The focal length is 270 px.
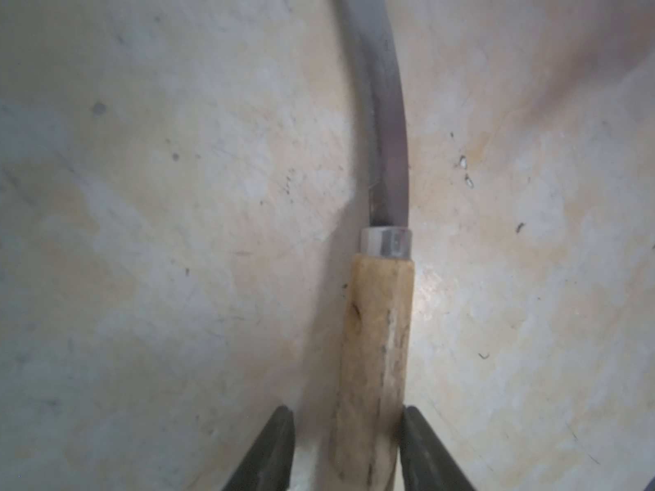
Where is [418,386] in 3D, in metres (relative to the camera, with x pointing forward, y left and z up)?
(0.102, -0.035, -0.051)

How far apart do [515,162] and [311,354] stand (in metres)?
0.10

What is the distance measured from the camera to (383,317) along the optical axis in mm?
77

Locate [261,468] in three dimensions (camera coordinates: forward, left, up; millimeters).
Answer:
(64, 16, -50)

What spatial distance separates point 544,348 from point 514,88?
10.2 cm

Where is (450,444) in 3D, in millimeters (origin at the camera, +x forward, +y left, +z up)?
(108, -51, -77)

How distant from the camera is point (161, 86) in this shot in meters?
0.08

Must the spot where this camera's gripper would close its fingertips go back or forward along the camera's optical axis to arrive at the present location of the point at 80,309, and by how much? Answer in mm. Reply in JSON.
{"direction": "back", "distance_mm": 18}

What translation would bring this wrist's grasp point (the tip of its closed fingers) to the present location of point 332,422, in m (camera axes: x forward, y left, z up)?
(0.002, 0.002, -0.003)

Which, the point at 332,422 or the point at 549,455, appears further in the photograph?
the point at 549,455

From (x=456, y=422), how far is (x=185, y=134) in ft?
0.45

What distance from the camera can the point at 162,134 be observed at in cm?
7.7

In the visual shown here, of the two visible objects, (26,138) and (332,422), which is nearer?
(26,138)

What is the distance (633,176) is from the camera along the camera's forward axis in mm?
120

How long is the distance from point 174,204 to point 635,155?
18.7cm

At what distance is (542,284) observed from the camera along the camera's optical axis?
4.45 inches

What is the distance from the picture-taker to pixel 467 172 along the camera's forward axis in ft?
0.33

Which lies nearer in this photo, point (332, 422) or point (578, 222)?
point (332, 422)

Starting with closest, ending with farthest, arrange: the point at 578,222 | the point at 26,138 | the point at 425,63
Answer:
the point at 26,138 < the point at 425,63 < the point at 578,222

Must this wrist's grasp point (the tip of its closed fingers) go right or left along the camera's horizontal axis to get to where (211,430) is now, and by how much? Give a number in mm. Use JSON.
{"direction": "left", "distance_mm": 40}

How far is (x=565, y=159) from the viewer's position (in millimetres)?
110

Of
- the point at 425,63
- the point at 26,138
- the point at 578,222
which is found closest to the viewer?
the point at 26,138

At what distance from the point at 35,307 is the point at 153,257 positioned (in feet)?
0.09

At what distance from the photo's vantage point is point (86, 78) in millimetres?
73

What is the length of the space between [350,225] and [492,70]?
0.07 metres

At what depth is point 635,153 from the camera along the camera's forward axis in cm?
11.9

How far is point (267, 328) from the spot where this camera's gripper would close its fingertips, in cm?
3.8
